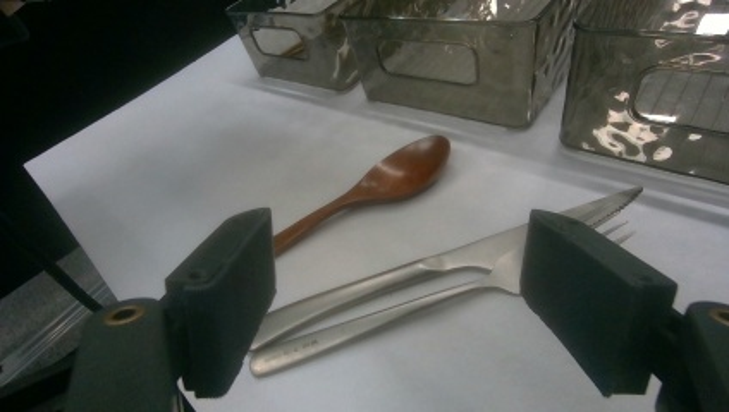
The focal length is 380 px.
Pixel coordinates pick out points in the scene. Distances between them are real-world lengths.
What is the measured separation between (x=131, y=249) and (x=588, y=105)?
326mm

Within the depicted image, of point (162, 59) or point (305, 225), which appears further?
point (162, 59)

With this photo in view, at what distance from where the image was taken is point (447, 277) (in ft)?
0.650

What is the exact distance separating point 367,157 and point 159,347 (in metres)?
0.240

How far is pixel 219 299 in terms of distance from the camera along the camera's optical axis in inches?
2.71

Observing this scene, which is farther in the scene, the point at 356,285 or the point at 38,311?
the point at 38,311

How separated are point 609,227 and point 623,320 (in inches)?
6.00

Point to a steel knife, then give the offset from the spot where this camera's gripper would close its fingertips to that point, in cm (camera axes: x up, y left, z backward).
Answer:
[482,258], offset (-2.1, -5.4, -8.6)

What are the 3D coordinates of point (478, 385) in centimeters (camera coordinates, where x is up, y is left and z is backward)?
(-7.7, -4.9, -16.0)

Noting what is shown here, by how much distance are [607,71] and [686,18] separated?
0.200 meters

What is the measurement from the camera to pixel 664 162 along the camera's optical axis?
7.84 inches

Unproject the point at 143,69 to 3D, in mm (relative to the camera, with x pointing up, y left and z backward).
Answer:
(386, 622, -1047)

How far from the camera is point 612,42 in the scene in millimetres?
174

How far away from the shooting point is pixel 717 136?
0.175 metres

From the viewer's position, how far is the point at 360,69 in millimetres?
318

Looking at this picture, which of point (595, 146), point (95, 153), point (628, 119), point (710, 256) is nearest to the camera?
point (710, 256)

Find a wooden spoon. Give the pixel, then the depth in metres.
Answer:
(387, 181), 0.243 metres

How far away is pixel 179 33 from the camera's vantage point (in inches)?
41.60

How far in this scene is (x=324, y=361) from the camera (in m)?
0.186
